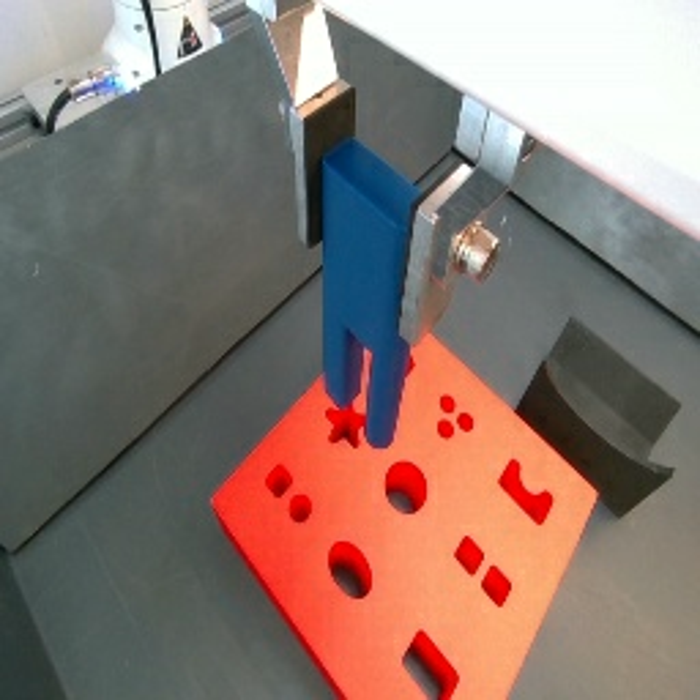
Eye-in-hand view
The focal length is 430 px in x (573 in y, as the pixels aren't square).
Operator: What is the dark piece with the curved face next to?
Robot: It is next to the red board with the shaped holes.
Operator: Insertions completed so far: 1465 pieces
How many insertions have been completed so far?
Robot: 1465 pieces
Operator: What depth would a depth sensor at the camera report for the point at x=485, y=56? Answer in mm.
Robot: 73
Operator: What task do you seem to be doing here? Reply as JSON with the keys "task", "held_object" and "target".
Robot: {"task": "inserting a shaped piece into a matching hole", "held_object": "blue two-pronged piece", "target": "red board with shaped cutouts"}
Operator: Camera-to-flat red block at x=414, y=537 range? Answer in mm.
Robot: 337
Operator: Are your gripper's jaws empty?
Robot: No, they are holding a blue piece.
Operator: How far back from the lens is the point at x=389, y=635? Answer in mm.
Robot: 305
